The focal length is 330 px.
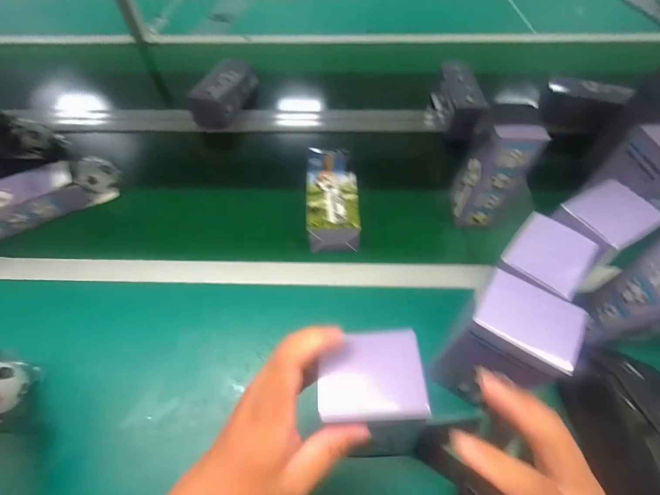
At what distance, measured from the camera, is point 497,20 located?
125.1cm

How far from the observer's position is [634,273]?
0.372 m

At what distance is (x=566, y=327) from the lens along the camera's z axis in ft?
0.903

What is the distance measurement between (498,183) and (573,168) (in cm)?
28.6

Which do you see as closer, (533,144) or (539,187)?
(533,144)

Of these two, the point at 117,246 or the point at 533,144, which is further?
the point at 117,246

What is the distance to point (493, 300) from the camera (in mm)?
292

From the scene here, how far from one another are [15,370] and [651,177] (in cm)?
86.2

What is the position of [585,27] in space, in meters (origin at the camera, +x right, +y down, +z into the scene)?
(0.967, -0.835, 1.237)

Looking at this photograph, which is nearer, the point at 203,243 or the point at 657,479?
the point at 657,479

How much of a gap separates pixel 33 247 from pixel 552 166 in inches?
41.50

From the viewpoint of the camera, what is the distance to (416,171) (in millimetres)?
889

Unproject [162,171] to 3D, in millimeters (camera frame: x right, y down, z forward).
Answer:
(-477, -218, 932)

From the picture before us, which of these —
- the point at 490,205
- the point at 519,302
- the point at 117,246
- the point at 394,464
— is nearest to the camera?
the point at 519,302

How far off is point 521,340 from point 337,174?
393 mm

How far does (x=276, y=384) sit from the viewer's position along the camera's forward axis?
23.1 cm

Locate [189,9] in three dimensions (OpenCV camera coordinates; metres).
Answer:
(-0.509, -0.861, 1.183)

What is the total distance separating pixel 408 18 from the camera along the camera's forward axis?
1397mm

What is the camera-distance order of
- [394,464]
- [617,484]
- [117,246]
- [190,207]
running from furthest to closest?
[190,207] > [117,246] > [394,464] > [617,484]

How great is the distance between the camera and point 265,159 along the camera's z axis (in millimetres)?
906

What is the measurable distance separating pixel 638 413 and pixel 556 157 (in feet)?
1.643

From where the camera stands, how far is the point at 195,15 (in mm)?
1202

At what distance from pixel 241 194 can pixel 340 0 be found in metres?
1.075
